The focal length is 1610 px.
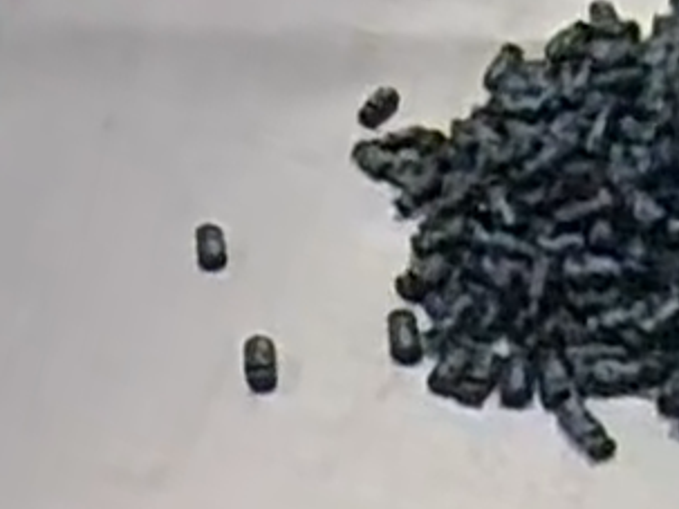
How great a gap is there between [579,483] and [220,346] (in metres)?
0.171

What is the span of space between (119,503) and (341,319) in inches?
5.28

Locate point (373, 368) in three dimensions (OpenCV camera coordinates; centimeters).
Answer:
(1.4, 4.9, 68.6)

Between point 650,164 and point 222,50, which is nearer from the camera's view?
point 650,164

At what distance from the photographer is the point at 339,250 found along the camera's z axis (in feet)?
2.463

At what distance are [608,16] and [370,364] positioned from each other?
30.1 centimetres

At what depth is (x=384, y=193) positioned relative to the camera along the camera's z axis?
2.569 ft

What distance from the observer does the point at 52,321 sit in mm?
724

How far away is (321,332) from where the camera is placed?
704 mm

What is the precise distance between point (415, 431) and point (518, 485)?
0.053 meters

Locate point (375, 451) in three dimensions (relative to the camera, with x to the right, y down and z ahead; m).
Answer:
(0.014, 0.080, 0.650)

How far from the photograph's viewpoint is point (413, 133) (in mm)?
821

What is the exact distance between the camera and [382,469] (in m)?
0.640

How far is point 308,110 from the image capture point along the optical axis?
851 millimetres

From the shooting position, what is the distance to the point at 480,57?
2.914 ft

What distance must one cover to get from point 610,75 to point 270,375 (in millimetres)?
246

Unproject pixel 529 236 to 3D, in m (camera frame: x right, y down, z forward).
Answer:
(0.085, -0.008, 0.718)

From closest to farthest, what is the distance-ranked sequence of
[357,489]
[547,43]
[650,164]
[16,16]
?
[357,489] < [650,164] < [547,43] < [16,16]

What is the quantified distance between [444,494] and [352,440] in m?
0.050

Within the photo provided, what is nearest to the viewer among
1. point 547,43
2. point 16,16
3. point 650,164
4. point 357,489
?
point 357,489

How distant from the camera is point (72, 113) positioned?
0.866 meters

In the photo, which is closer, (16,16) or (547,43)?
(547,43)

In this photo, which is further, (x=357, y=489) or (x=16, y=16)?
(x=16, y=16)
